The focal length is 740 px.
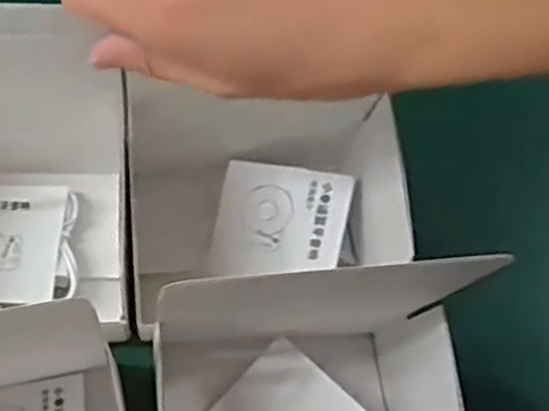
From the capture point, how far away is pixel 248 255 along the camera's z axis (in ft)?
1.516

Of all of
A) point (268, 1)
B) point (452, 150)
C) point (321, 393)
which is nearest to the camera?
point (268, 1)

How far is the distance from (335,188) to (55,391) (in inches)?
8.33

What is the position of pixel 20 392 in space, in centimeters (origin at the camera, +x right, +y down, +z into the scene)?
(-15.4, 11.4, 42.8)

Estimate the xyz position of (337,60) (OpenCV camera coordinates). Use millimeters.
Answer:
(23, -56, 295)

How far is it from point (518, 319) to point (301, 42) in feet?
1.000

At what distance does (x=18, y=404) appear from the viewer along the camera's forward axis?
16.74 inches

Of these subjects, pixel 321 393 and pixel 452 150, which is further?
pixel 452 150

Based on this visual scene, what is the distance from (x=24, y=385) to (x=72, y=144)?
0.150 m

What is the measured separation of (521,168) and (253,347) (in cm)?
22.6

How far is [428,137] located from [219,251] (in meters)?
0.173

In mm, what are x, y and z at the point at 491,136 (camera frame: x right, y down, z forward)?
(147, -47, 541)

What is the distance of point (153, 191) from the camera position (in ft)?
1.565

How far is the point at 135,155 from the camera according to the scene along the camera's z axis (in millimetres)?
475

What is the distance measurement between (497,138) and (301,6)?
0.970ft

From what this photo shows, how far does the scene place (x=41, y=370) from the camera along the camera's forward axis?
431mm

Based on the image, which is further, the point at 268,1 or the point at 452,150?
the point at 452,150

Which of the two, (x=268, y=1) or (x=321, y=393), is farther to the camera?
(x=321, y=393)

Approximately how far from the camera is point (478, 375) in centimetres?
50.7

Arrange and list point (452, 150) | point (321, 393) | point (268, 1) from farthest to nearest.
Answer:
point (452, 150) > point (321, 393) > point (268, 1)

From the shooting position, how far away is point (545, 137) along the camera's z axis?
0.543 m

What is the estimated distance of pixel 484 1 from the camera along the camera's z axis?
0.957ft

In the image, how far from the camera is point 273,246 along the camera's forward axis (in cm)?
46.0
